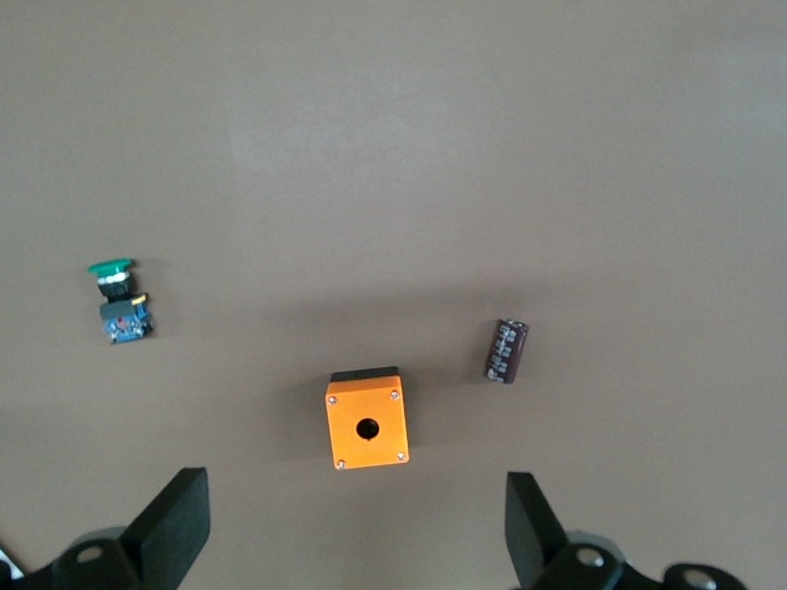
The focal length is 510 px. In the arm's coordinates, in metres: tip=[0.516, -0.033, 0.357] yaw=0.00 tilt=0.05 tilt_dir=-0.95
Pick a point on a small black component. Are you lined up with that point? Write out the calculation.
Small black component: pixel (505, 350)
Going straight down, the gripper lands at: (371, 302)
Offset right in the image ≈ 0.134 m
Offset up in the image ≈ -0.047 m
Image right, in the arm's axes = (cos(yaw), sin(yaw)) = (cos(0.00), sin(0.00)) = (1.000, 0.000)
Image up, in the arm's axes = (-sin(yaw), cos(yaw)) = (0.000, 1.000)
Move = offset right × image right + offset up × image up = 0.134 × (1.000, 0.000) + (-0.047) × (0.000, 1.000) = (0.134, -0.047) m
New position = tip + move = (0.516, -0.033) + (0.134, -0.047) = (0.650, -0.080) m
Length of the move = √(0.134² + (-0.047)²) = 0.142 m
Lined up (within 0.02 m)? 0.142 ≥ 0.02, so no
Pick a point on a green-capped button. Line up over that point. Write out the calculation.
Green-capped button: pixel (120, 302)
Going straight down, the gripper lands at: (371, 302)
Offset right in the image ≈ -0.242 m
Offset up in the image ≈ 0.009 m
Image right, in the arm's axes = (cos(yaw), sin(yaw)) = (cos(0.00), sin(0.00)) = (1.000, 0.000)
Image up, in the arm's axes = (-sin(yaw), cos(yaw)) = (0.000, 1.000)
Move = offset right × image right + offset up × image up = -0.242 × (1.000, 0.000) + 0.009 × (0.000, 1.000) = (-0.242, 0.009) m
New position = tip + move = (0.516, -0.033) + (-0.242, 0.009) = (0.274, -0.024) m
Length of the move = √((-0.242)² + 0.009²) = 0.242 m
Lined up to begin with (within 0.02 m)? 0.242 ≥ 0.02, so no
